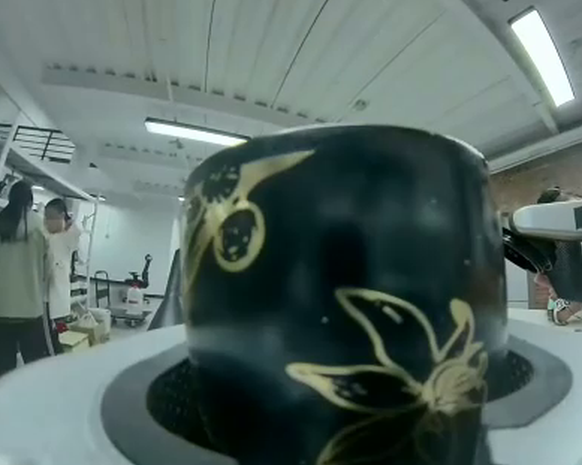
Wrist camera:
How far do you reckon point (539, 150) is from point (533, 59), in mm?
1817
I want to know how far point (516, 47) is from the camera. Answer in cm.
82.1
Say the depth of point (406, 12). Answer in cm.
96.3
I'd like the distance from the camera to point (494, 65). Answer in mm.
1091
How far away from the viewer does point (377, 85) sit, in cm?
174.1
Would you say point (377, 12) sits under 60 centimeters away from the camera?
No
